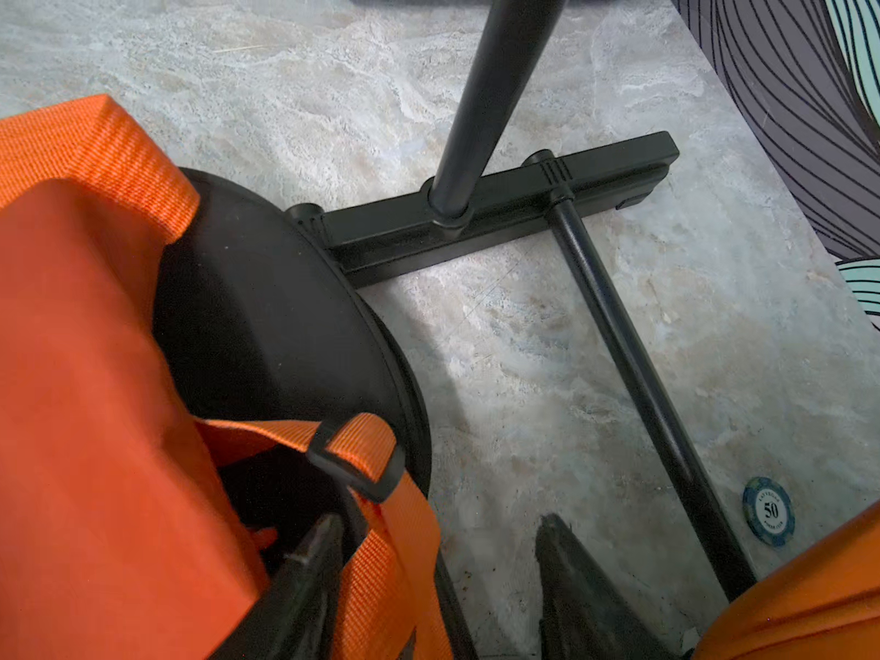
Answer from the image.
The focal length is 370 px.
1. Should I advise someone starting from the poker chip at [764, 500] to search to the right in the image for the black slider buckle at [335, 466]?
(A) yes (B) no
B
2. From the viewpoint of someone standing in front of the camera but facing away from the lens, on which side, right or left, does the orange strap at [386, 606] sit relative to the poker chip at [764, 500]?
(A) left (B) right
A
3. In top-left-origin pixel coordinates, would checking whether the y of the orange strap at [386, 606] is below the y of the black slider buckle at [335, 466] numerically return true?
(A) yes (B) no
B
